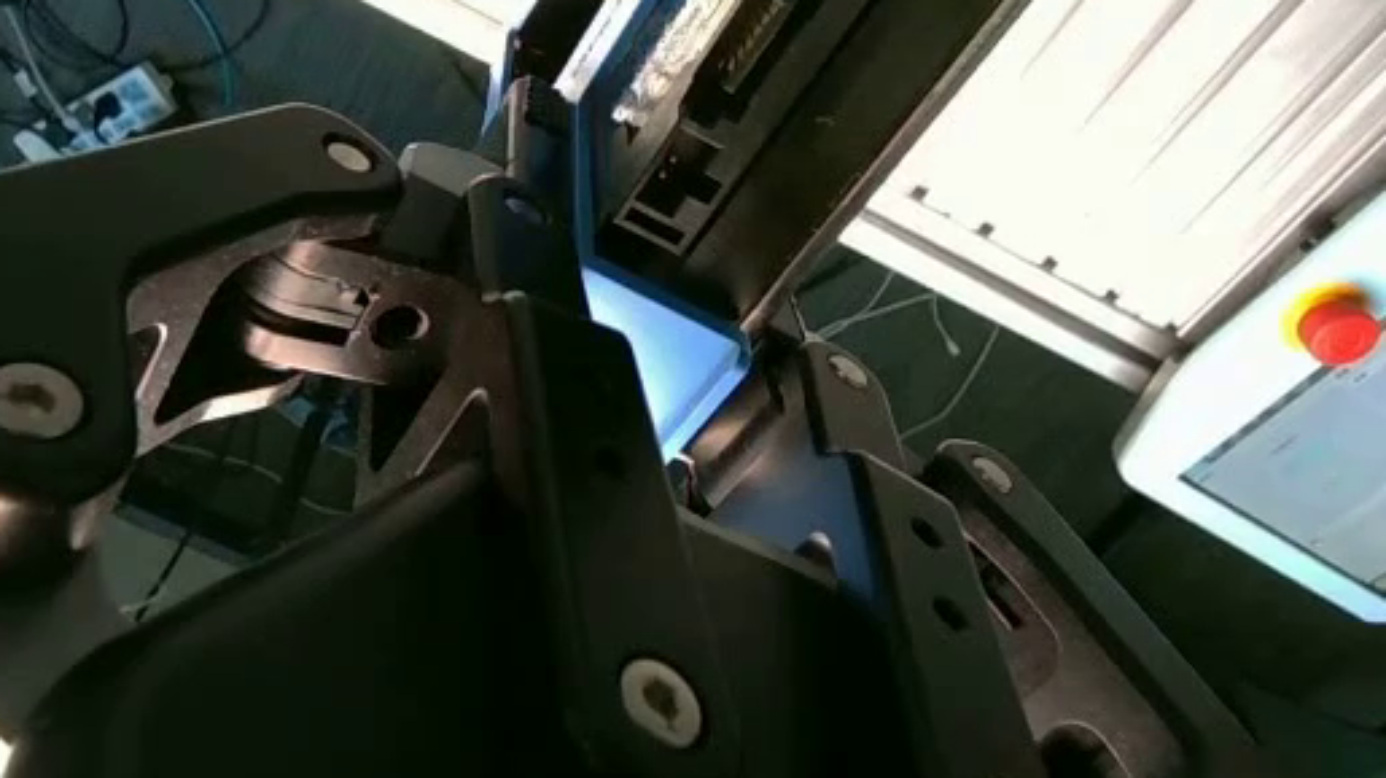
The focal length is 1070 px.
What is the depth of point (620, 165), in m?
0.14
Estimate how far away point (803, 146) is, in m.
0.13
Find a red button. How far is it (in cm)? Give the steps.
Location: (1338, 329)
Edge pixels: (1315, 308), (1365, 357)
Size in pixels = √((1365 - 1315)² + (357 - 308)²) = 70 px
Actual size ≈ 3.0 cm
Depth = focal length · actual size / size in pixels = 1070 · 3.0 / 70 = 45.9 cm
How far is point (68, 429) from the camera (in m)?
0.07
